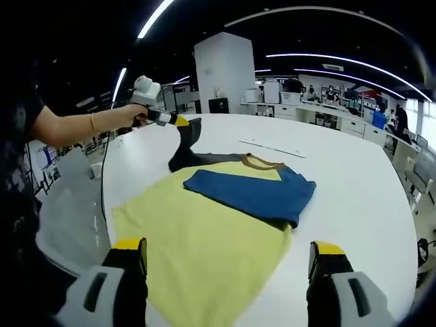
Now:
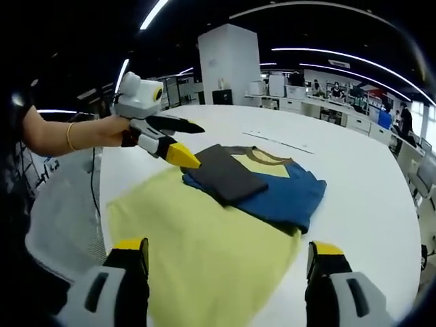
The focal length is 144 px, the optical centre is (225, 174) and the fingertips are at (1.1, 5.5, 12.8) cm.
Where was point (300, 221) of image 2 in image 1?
[290, 218]
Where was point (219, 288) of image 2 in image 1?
[217, 280]
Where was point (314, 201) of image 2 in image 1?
[303, 200]
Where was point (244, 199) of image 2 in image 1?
[240, 200]
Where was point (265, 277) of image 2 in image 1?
[259, 269]
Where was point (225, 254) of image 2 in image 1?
[223, 249]
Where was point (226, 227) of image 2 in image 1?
[224, 225]
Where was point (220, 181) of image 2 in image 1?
[218, 185]
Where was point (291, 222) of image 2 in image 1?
[282, 219]
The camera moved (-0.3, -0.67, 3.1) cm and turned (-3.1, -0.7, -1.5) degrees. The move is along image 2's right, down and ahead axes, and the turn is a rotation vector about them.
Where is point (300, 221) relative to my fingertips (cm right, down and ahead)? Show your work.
In image 1: (290, 218)
Lens distortion: too large to triangulate
Depth: about 19.0 cm
Right of the camera: about 11.4 cm
Down from the camera: about 7.2 cm
Offset = (right, down, depth) - fingertips = (11.4, 7.2, 19.0) - (1.1, 5.5, 12.8) = (10.3, 1.7, 6.2) cm
Would closing now pinch that exact spot? no
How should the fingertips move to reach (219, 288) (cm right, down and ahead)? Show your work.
In image 1: (217, 280)
Lens distortion: too large to triangulate
Depth: about 13.8 cm
Right of the camera: about -0.8 cm
Down from the camera: about 14.2 cm
Offset = (right, down, depth) - fingertips = (-0.8, 14.2, 13.8) - (1.1, 5.5, 12.8) = (-1.9, 8.7, 1.0) cm
Would closing now pinch that exact spot? no
